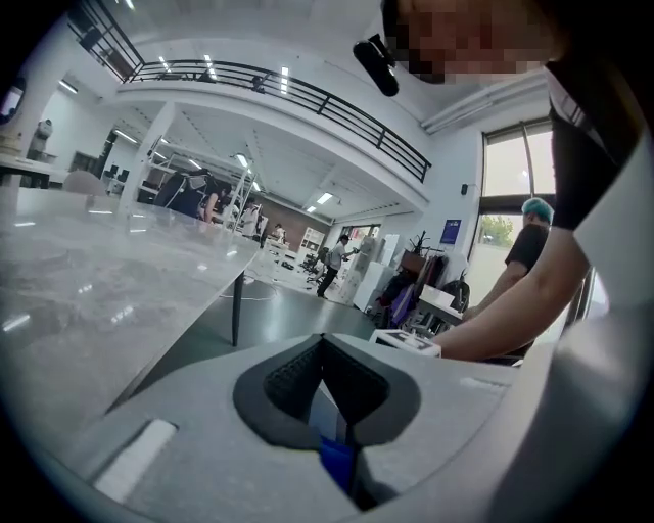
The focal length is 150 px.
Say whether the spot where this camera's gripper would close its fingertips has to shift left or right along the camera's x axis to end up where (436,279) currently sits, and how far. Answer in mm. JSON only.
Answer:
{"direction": "right", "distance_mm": 1602}

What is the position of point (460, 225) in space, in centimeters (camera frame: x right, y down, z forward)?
(224.9, -57.8, 204.0)

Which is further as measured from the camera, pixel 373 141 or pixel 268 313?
pixel 373 141

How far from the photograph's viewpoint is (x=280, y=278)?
372.2cm

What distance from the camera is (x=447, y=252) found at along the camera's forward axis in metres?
2.054

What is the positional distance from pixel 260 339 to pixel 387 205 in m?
4.276

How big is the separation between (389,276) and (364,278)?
1.953 feet

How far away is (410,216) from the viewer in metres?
3.248

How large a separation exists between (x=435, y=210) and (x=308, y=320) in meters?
3.051

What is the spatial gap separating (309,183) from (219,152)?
3.134 m

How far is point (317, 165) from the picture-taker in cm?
328.1

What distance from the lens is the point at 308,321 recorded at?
1769 millimetres

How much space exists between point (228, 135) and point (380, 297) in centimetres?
496.0

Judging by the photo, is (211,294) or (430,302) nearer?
(211,294)

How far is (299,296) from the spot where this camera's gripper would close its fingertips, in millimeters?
2583

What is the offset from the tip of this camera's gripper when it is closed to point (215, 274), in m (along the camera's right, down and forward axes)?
(-0.187, -0.030, 0.109)

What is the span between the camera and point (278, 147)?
2.937 metres

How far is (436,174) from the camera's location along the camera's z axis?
272.1 cm

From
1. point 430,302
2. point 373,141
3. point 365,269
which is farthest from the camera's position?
point 365,269

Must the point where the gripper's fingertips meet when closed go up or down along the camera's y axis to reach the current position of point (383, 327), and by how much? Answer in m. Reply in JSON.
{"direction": "down", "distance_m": 0.994}

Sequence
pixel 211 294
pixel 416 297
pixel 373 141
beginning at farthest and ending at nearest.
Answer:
pixel 373 141, pixel 416 297, pixel 211 294

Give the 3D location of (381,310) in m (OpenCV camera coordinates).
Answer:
(1.117, 0.994, 2.855)

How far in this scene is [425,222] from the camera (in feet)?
9.068

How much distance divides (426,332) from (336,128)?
3201mm

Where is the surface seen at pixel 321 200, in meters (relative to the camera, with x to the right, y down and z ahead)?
(-0.119, -1.886, 4.701)

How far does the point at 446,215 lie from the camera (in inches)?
92.17
